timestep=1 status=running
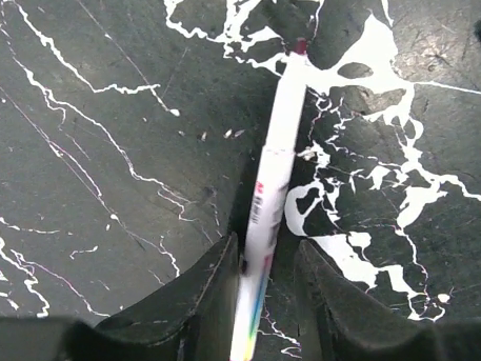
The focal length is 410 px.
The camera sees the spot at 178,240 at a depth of 15.4 cm.
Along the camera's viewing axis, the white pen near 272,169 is 12.4 cm out.
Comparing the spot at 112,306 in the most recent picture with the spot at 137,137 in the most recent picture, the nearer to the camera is the spot at 137,137 in the most recent picture.
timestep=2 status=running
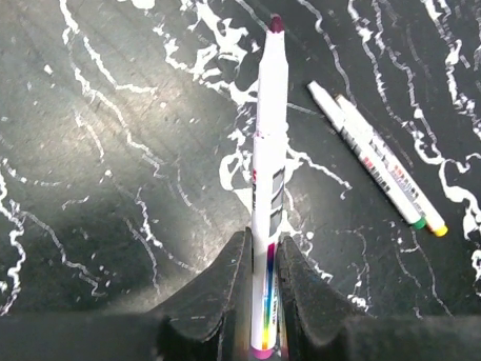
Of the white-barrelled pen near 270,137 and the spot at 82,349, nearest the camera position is the spot at 82,349.
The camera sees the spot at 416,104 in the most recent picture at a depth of 29.2 cm.
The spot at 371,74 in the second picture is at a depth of 28.0 cm.
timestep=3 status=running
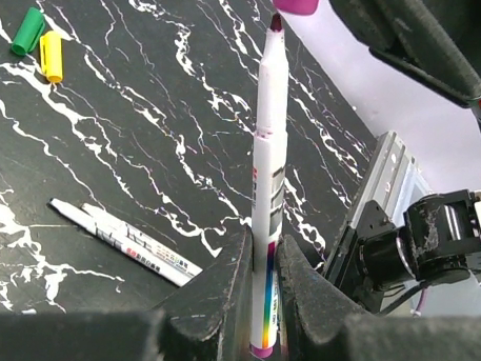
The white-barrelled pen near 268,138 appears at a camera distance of 11.8 cm.
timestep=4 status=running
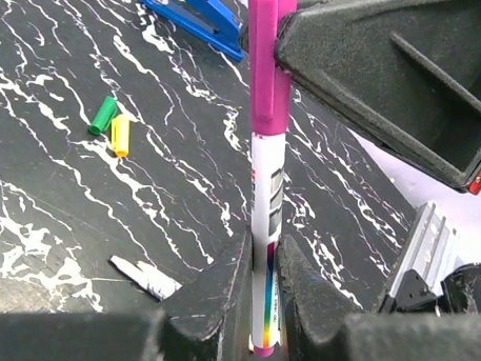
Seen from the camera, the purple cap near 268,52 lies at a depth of 10.4 cm.
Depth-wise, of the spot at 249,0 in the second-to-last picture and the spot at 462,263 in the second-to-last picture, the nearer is the spot at 462,263 in the second-to-last picture.
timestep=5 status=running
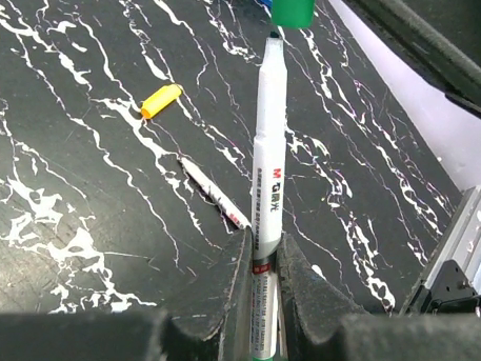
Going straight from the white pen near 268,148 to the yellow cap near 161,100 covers 24.9 cm.
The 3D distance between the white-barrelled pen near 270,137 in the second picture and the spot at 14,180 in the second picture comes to 15.2 cm.
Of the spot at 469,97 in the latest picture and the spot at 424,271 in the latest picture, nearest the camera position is the spot at 469,97 in the latest picture.
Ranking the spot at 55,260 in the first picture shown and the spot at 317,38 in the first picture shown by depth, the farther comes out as the spot at 55,260 in the first picture shown.
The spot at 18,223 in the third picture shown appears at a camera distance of 27.4 cm.
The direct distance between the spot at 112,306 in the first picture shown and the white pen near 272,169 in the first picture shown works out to 9.7 cm.
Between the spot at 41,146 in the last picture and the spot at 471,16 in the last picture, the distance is 27.5 cm.
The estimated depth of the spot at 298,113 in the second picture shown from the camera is 26.1 cm.
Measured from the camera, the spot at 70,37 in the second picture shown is 22.0 cm away.
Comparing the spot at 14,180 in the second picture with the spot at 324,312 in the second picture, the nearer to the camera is the spot at 324,312 in the second picture.
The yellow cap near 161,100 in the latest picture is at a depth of 35.5 cm.
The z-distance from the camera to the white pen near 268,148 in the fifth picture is 12.4 cm.
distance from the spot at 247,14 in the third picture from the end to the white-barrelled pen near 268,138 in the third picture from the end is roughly 48.5 cm
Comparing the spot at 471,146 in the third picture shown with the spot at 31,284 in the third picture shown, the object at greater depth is the spot at 471,146 in the third picture shown.
